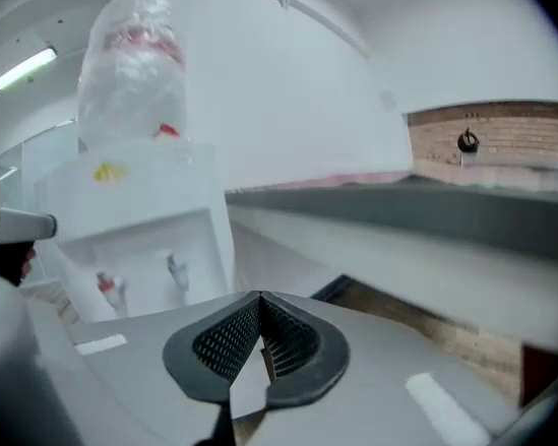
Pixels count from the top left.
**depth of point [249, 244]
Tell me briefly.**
Point [249, 244] has a depth from the camera of 55.7 centimetres.

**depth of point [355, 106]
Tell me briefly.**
Point [355, 106] has a depth from the camera of 90.0 centimetres.

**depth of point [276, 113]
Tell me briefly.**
Point [276, 113] has a depth from the camera of 55.9 centimetres.

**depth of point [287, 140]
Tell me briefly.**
Point [287, 140] has a depth from the camera of 60.9 centimetres.

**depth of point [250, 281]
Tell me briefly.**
Point [250, 281] has a depth from the camera of 58.7 centimetres.

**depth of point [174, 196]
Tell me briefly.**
Point [174, 196] has a depth from the camera of 16.4 centimetres.

